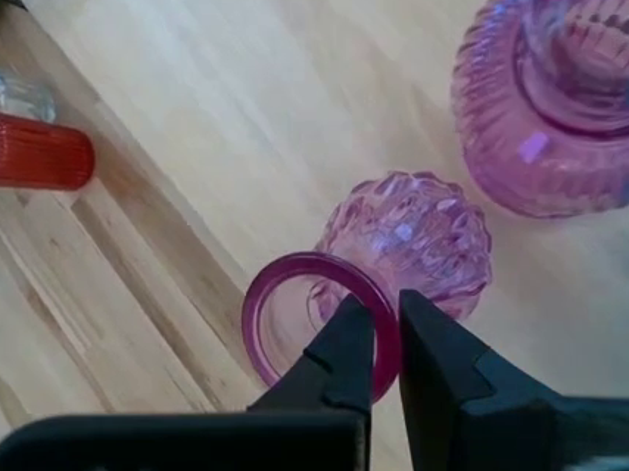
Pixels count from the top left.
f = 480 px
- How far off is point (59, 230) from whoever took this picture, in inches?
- 18.5 inches
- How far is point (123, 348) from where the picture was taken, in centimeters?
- 44.8 centimeters
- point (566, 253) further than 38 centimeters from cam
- no
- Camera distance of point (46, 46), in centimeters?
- 46.6 centimeters
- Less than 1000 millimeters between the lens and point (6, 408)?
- yes
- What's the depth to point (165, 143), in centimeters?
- 24.9 centimeters
